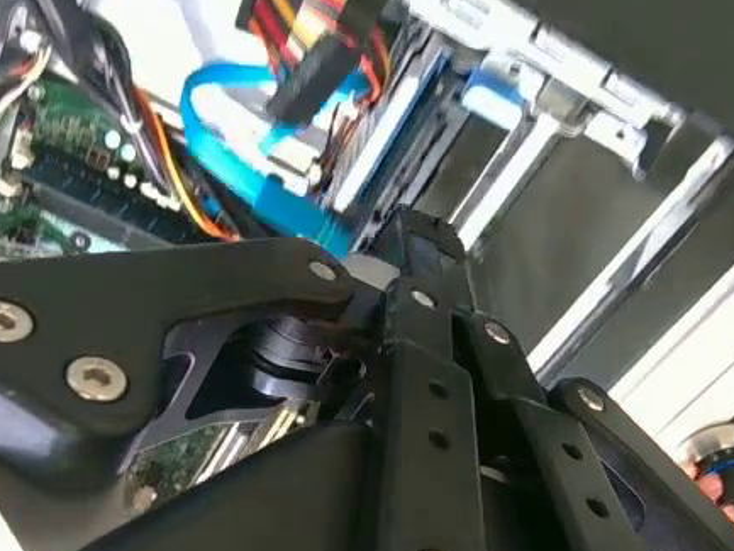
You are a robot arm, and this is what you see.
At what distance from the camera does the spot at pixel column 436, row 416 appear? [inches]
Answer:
roughly 3.5 inches
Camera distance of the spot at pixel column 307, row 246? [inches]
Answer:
roughly 4.8 inches
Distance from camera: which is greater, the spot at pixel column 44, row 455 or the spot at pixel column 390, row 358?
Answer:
the spot at pixel column 390, row 358
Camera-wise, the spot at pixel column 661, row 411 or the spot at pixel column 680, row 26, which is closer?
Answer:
the spot at pixel column 680, row 26
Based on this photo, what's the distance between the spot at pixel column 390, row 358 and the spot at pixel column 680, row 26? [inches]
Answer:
roughly 4.6 inches
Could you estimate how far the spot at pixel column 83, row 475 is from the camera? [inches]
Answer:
roughly 2.8 inches
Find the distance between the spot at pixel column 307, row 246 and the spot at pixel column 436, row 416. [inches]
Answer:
roughly 1.8 inches
